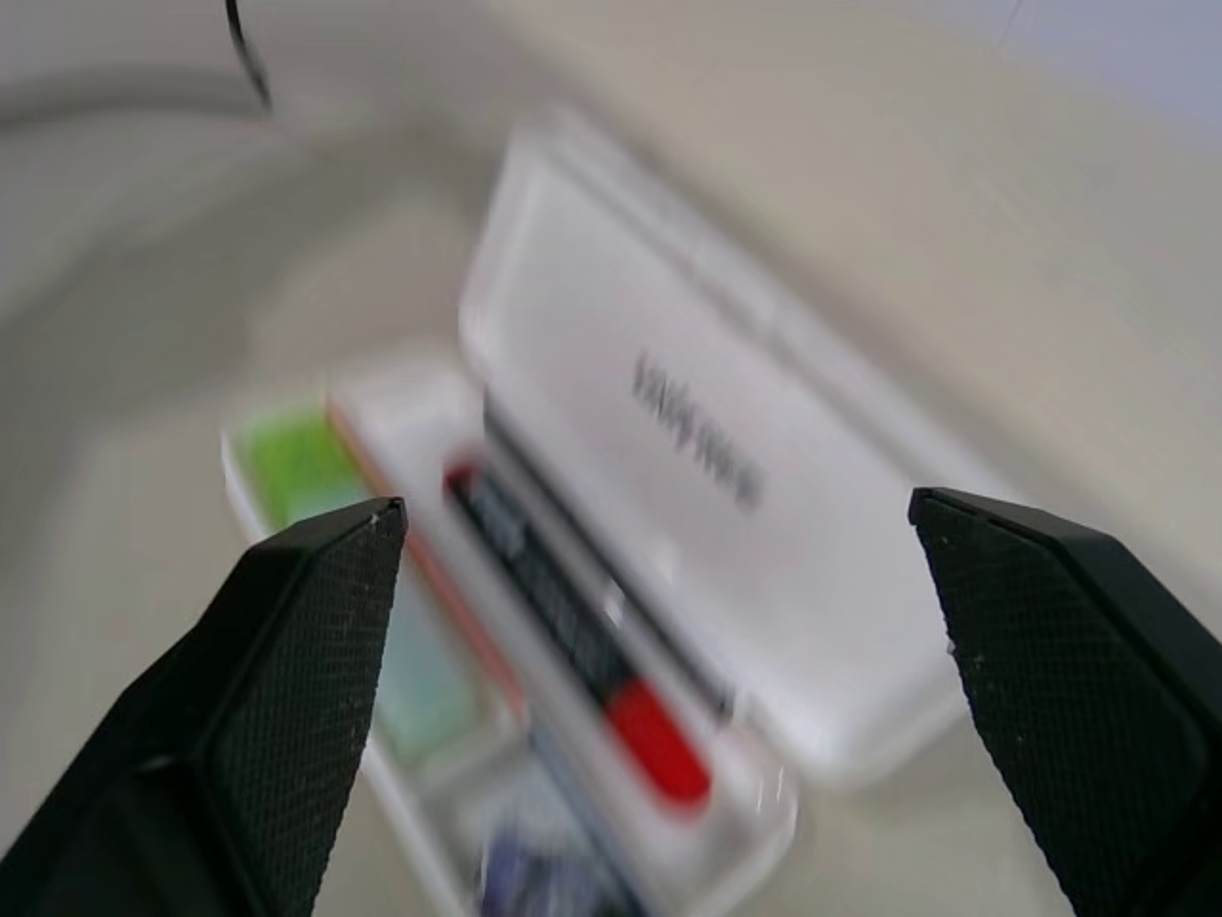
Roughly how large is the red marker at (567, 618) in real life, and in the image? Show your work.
Actual size ~ 12.5 cm
Opposite edges: (461, 466), (698, 804)
Size in pixels = sqrt((698 - 461)**2 + (804 - 466)**2) = 413 px
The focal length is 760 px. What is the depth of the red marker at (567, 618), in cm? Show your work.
Distance = focal length * actual size / size in pixels = 760 * 12.5 / 413 = 23.0 cm
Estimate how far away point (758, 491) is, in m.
0.19
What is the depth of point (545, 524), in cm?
23.6
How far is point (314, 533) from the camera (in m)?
0.08
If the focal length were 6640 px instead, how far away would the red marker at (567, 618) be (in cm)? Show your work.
Distance = focal length * actual size / size in pixels = 6640 * 12.5 / 413 = 201.0 cm
